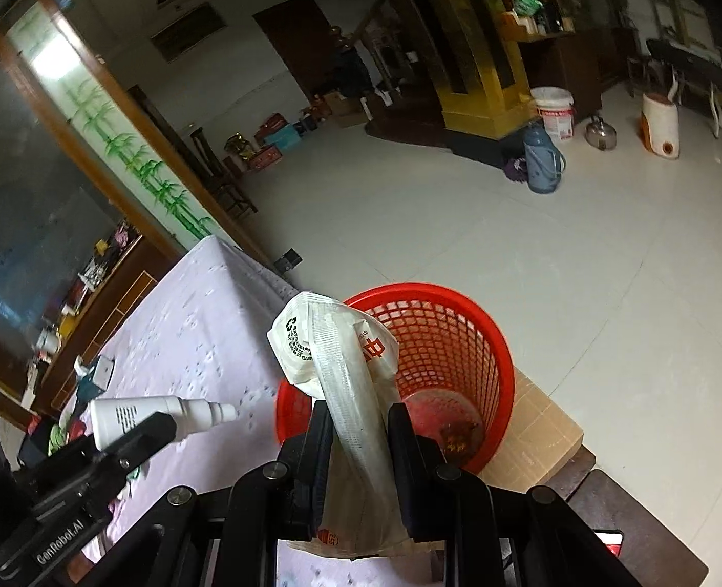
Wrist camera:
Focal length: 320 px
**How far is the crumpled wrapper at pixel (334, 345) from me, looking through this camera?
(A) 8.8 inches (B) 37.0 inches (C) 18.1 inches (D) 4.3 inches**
D

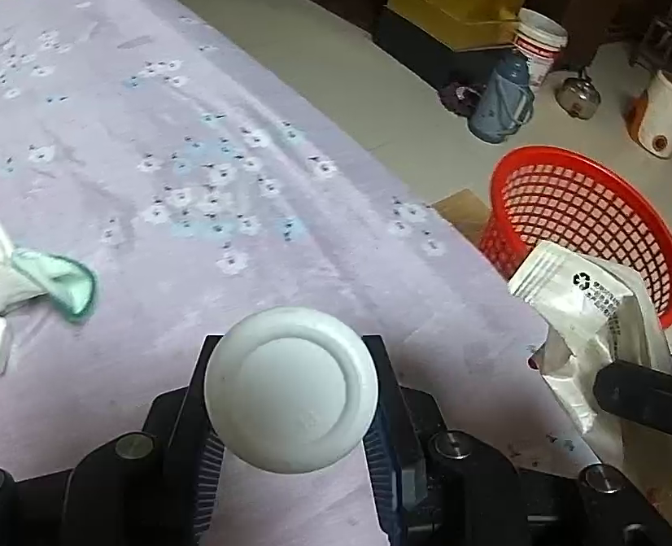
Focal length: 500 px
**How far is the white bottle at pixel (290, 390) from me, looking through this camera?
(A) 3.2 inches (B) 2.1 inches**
A

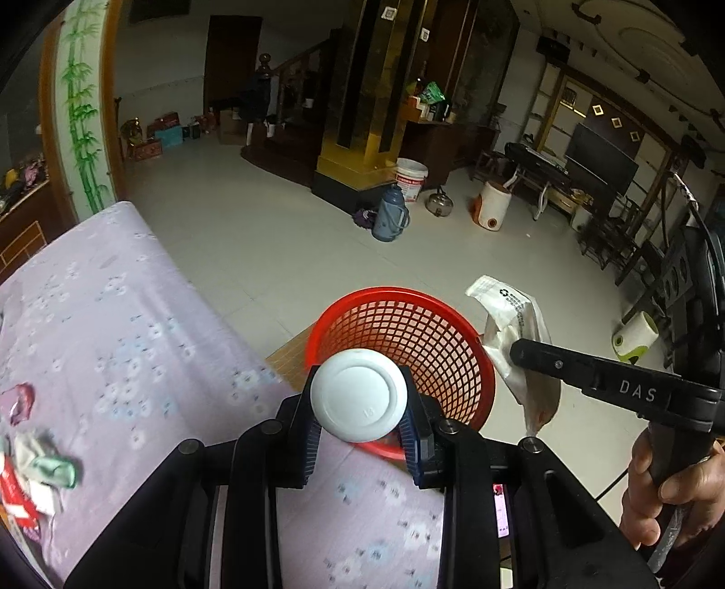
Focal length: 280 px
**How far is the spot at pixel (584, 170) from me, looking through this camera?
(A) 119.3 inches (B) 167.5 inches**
A

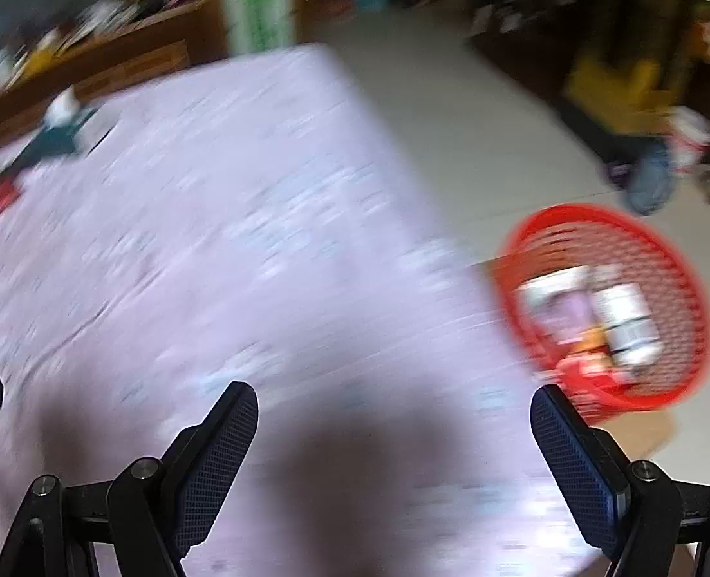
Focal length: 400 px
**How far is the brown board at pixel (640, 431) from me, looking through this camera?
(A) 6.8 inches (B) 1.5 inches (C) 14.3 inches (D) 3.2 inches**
C

